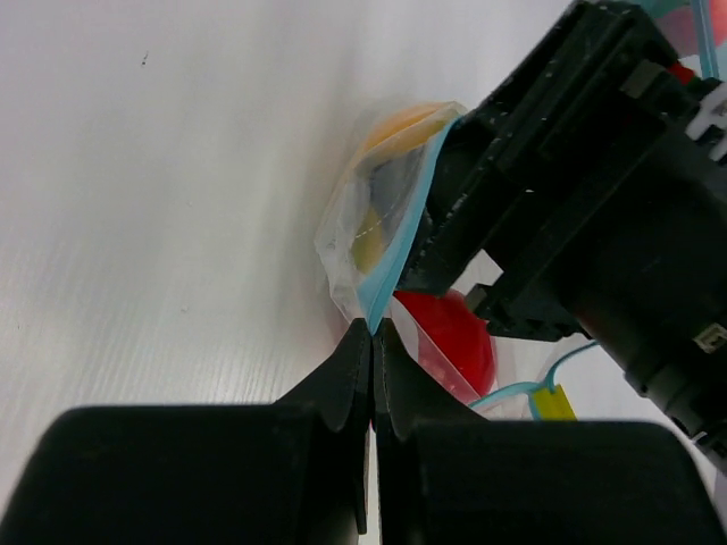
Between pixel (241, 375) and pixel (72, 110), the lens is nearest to pixel (72, 110).
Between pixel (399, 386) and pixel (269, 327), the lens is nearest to pixel (399, 386).
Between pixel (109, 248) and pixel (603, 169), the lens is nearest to pixel (603, 169).
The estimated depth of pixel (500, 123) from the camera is 5 inches.
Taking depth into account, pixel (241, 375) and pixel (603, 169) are 7 inches apart.
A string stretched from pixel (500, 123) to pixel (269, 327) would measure 6 inches.
